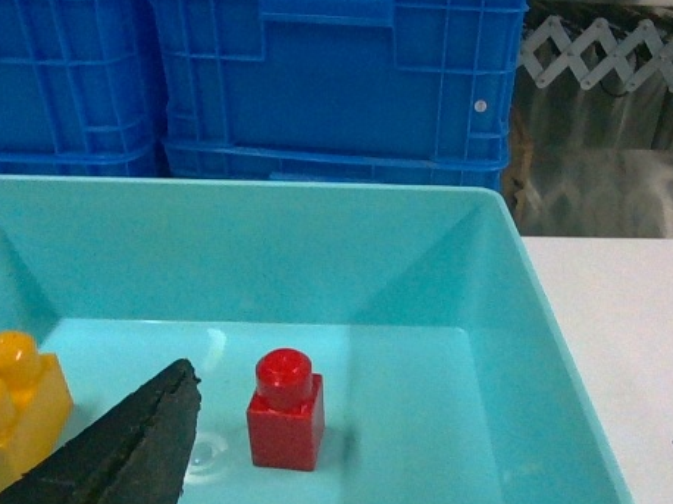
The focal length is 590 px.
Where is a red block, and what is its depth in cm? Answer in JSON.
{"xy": [287, 412], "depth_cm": 27.0}
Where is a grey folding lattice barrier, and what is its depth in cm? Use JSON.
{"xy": [659, 53], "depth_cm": 123.9}
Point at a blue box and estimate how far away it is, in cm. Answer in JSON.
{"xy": [578, 466], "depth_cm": 19.1}
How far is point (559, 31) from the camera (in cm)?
120.3
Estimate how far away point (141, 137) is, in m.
0.516
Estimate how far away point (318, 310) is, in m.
0.387
